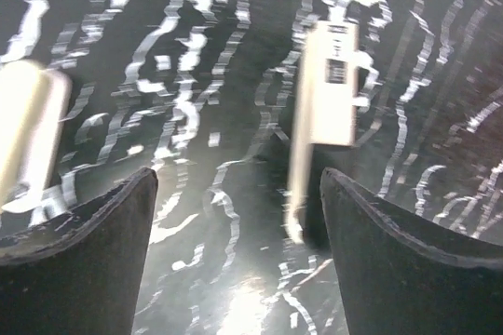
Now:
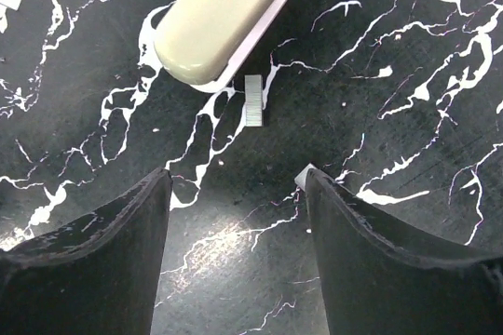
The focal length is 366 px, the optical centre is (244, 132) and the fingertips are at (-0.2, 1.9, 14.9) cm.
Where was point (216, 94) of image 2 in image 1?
[39, 208]
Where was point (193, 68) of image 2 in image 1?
out of view
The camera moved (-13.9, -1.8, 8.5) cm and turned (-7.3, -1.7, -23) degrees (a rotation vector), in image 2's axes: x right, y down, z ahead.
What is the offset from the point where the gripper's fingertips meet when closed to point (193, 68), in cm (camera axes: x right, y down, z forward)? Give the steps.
Match in image 1: out of view, so can't triangulate
Depth by eye ≈ 13.8 cm
Right of the camera = (x - centre x) · depth / focal length = (193 - 244) · 13.8 / 366 = -1.9 cm
Down from the camera = (y - centre y) · depth / focal length = (68 - 132) · 13.8 / 366 = -2.4 cm
From the fingertips = (right, down, depth) - fingertips = (-1.9, -2.4, 13.8) - (-0.2, 1.9, 14.9) = (-1.7, -4.3, -1.1) cm
Is that point where the fingertips would close? no
